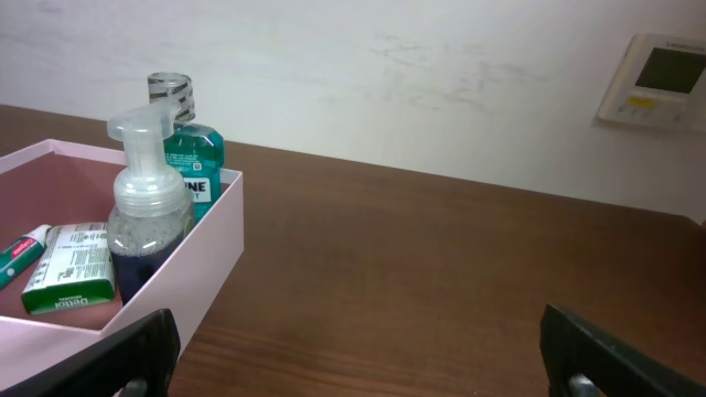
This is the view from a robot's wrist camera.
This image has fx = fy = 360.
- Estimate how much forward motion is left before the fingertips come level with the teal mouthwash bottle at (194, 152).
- about 207 millimeters
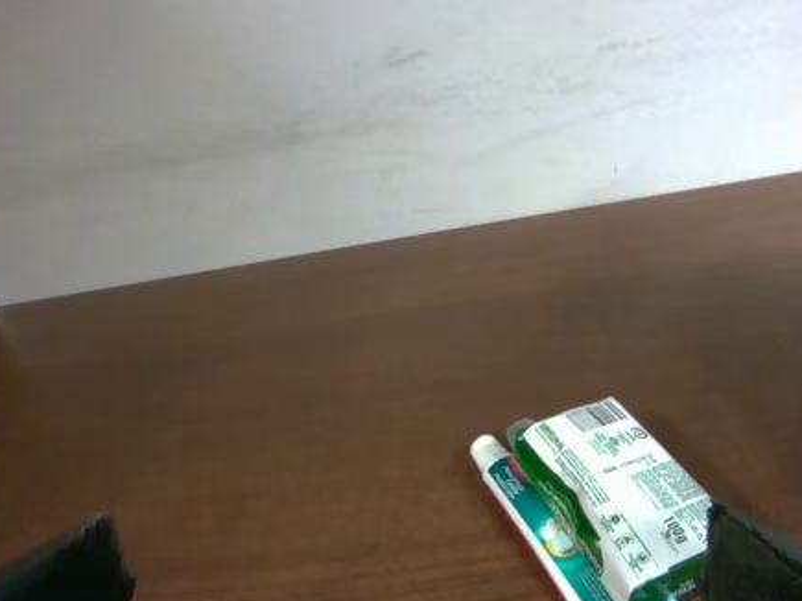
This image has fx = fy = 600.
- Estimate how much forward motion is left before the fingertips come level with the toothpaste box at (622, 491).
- about 121 millimeters
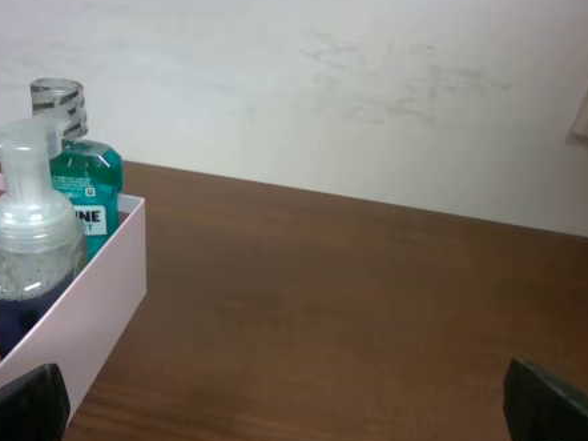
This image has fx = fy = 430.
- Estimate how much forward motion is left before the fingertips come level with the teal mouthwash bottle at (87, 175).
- about 208 millimeters
